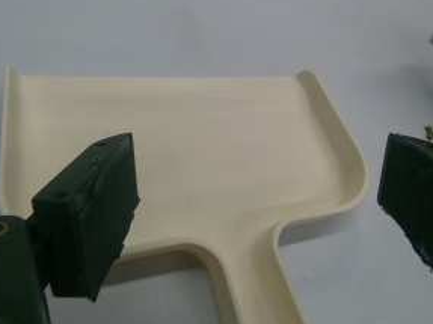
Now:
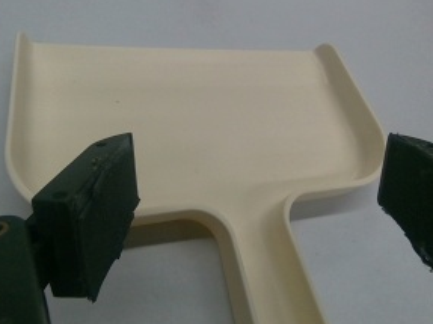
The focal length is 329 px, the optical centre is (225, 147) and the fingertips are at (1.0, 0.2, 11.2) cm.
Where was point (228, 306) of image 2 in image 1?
out of view
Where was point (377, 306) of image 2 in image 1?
out of view
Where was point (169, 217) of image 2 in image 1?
[160, 250]
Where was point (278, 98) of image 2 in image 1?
[262, 124]
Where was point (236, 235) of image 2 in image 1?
[226, 263]
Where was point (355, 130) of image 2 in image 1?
[337, 155]
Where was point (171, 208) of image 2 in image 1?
[161, 241]
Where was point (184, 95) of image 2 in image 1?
[172, 123]
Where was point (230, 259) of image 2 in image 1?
[221, 289]
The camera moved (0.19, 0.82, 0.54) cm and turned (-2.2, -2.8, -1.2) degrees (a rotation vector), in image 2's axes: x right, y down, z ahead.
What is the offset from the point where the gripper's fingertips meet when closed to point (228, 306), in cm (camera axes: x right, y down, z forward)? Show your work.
Same point in image 1: out of view, so can't triangulate
Estimated depth ≈ 12.5 cm
Right of the camera = (x − centre x) × depth ÷ focal length = (228 − 225) × 12.5 ÷ 329 = 0.1 cm
Down from the camera = (y − centre y) × depth ÷ focal length = (306 − 147) × 12.5 ÷ 329 = 6.0 cm
Offset = (right, down, depth) − fingertips = (0.1, 6.0, 12.5) − (1.0, 0.2, 11.2) = (-0.9, 5.8, 1.3) cm
Between the fingers? no
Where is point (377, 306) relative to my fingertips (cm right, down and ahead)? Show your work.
Same point in image 1: out of view, so can't triangulate
Estimated depth ≈ 14.1 cm
Right of the camera = (x − centre x) × depth ÷ focal length = (377 − 225) × 14.1 ÷ 329 = 6.5 cm
Down from the camera = (y − centre y) × depth ÷ focal length = (306 − 147) × 14.1 ÷ 329 = 6.8 cm
Offset = (right, down, depth) − fingertips = (6.5, 6.8, 14.1) − (1.0, 0.2, 11.2) = (5.5, 6.6, 2.9) cm
Between the fingers? no
